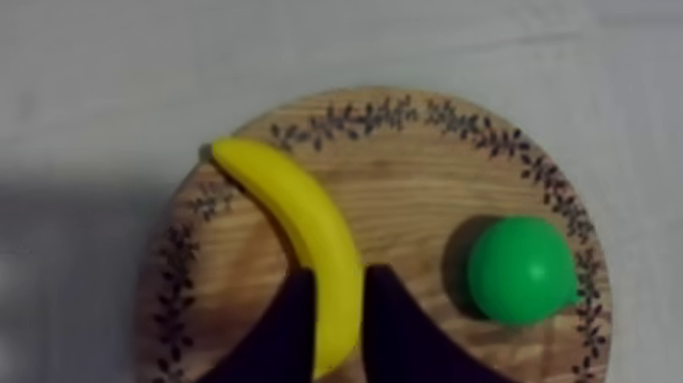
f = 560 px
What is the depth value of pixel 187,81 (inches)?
Approximately 13.8 inches.
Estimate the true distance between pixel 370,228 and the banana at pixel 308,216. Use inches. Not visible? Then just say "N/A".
My estimate is 2.5 inches.
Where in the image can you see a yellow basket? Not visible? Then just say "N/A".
N/A
